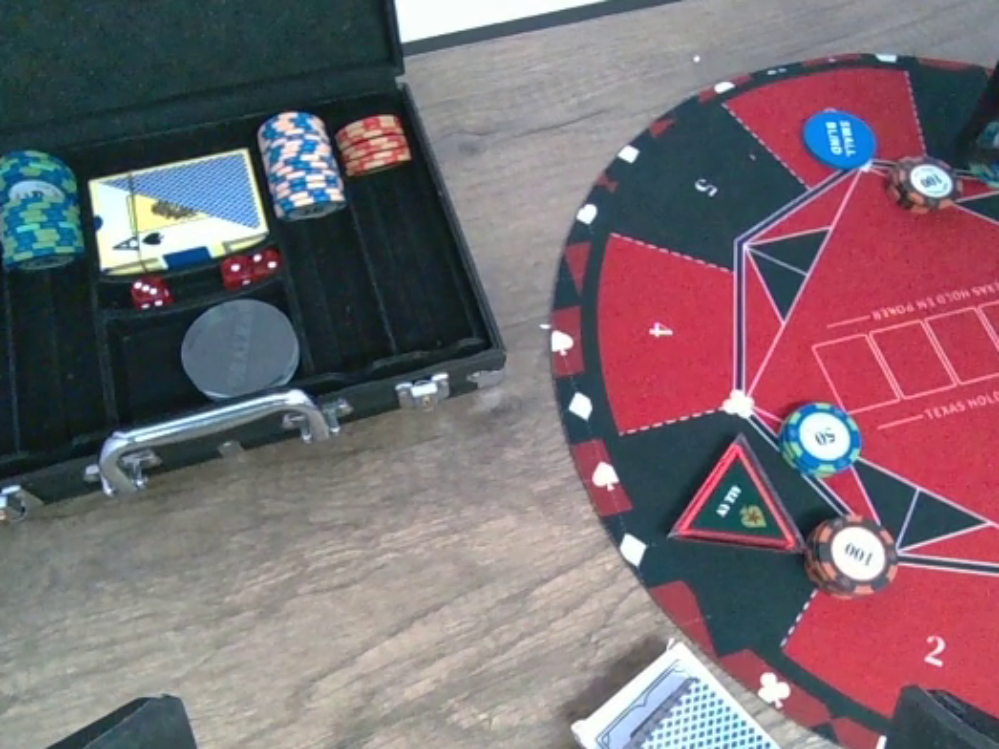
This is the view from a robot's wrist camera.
Operator: To tow the blue-and-white chip at x=820, y=438 closer to the centre of the photo, which side of it should the rope be tied to, right or left?
Robot: Left
Operator: If I flick the blue-and-white chip at x=820, y=438 sideways toward whichever left-or-right border of the image is closest, does it go right or left?
Robot: Right
Operator: For someone facing the lens head-on, which arm, left or right, would have to reach across their body to touch the black hinged case at x=205, y=383?
Robot: Left
